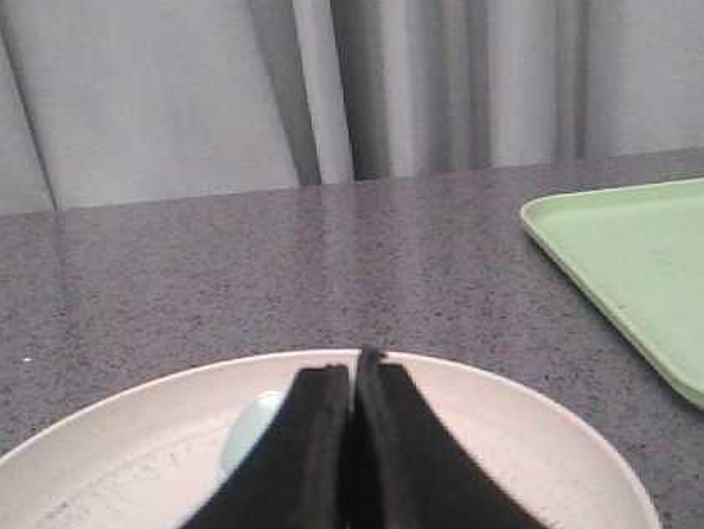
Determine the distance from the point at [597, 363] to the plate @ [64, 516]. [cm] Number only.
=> 21.2
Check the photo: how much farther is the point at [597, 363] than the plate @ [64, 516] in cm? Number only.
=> 7.5
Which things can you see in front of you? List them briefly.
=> White plate, pale green object, green tray, speckled tabletop, grey curtain, dark gripper
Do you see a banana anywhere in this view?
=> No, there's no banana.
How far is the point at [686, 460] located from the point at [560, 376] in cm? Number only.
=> 6.9
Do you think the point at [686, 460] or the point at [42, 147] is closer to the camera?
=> point at [686, 460]
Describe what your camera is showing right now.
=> A dark gripper is over a round white plate with a smooth pale green object on it, on a speckled grey tabletop with a green tray to the right and a grey curtain behind.
